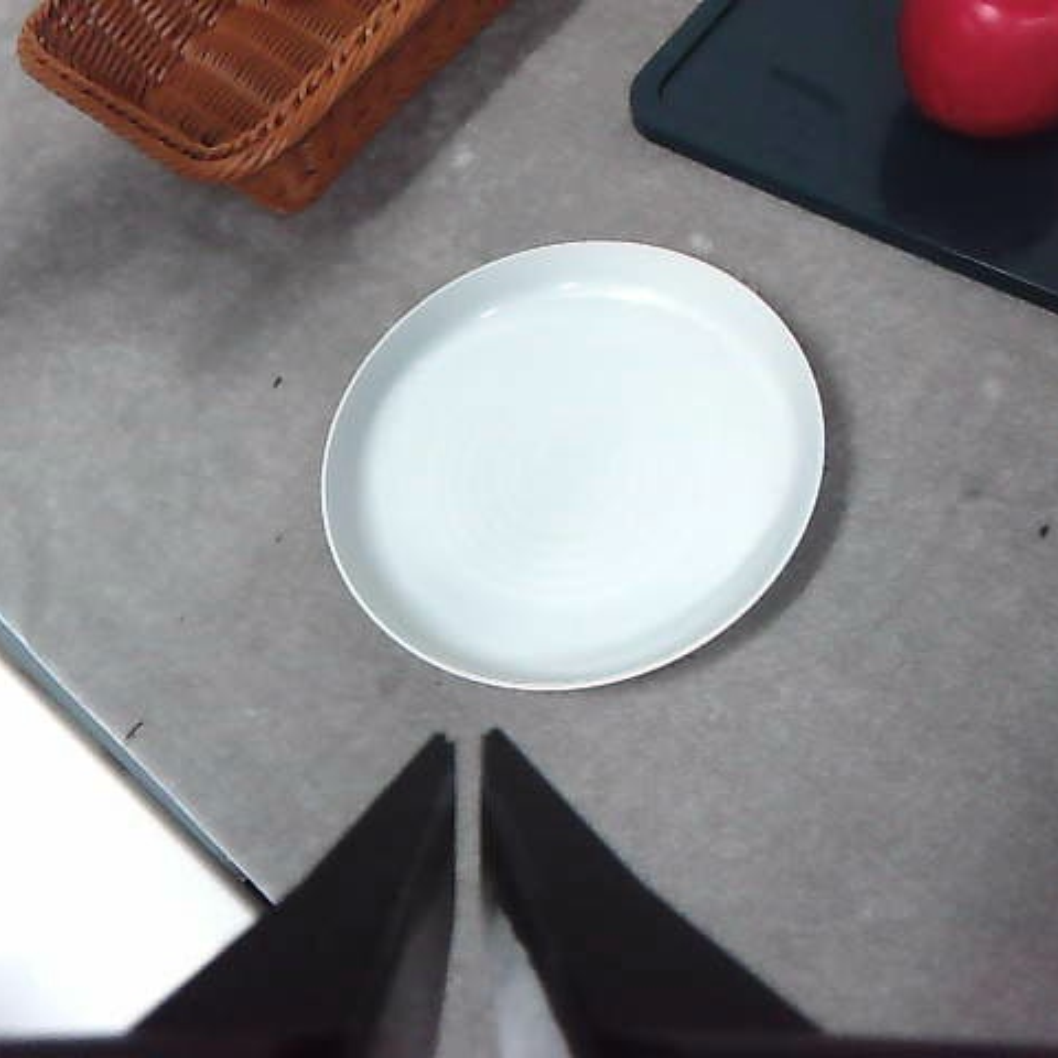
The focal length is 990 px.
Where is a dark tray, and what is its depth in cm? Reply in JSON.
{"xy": [781, 93], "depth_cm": 42.5}
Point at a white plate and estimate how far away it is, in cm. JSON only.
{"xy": [574, 452], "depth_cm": 38.0}
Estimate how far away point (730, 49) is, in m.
0.443
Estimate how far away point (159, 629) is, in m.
0.401
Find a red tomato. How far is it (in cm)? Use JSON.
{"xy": [997, 67], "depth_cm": 34.3}
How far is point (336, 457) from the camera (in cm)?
39.4
